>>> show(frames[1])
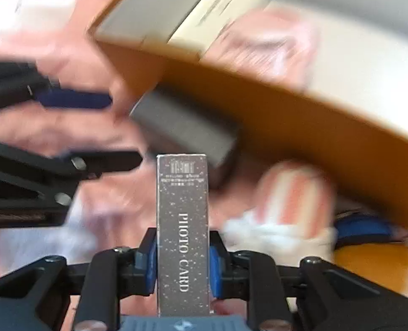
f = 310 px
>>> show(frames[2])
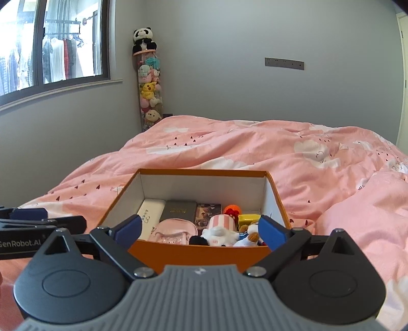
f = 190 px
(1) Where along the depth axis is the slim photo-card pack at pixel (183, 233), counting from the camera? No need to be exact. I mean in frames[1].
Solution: Roughly 0.11 meters from the viewpoint.
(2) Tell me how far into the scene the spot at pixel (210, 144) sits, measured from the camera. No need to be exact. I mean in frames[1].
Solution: 0.20 meters, roughly.
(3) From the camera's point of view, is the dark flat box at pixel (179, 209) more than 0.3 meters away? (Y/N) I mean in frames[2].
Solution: Y
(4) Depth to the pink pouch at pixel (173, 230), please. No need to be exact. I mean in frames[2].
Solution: About 0.31 meters.
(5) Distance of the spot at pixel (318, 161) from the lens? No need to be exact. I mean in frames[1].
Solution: Roughly 0.19 meters from the viewpoint.
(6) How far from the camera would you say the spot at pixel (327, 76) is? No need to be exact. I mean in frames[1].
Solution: I'd estimate 0.25 meters.
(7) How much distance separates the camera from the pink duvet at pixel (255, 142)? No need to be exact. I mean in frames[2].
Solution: 0.57 meters.
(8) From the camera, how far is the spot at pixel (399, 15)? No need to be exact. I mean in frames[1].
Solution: 0.25 meters from the camera.
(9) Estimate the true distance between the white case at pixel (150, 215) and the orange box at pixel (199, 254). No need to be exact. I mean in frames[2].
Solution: ~0.19 meters
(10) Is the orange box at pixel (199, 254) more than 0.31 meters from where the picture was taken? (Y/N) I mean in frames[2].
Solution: N
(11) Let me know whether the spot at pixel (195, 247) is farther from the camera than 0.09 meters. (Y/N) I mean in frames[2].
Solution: Y
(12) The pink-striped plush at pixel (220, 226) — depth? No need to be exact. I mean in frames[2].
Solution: Depth: 0.30 meters.
